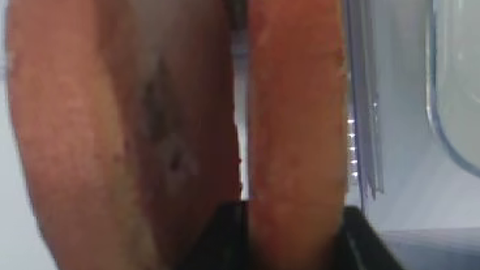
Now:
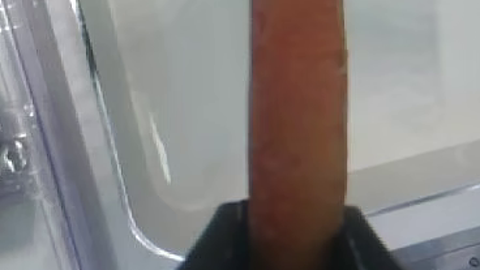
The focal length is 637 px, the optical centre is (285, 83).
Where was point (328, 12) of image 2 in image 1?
moved
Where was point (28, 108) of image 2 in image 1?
out of view
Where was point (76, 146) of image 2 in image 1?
[360, 3]
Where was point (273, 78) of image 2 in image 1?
moved
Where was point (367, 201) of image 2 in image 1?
out of view
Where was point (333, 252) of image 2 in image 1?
on the gripper
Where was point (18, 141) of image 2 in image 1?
out of view
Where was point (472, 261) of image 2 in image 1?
out of view
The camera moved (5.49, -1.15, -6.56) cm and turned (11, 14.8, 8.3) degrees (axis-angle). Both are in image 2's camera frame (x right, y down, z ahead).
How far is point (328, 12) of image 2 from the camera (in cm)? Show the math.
Same point in image 1: it moved, so can't triangulate
Depth by eye ≈ 10.0 cm
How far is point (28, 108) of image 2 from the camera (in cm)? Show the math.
Same point in image 1: out of view, so can't triangulate
Depth by eye ≈ 24.4 cm
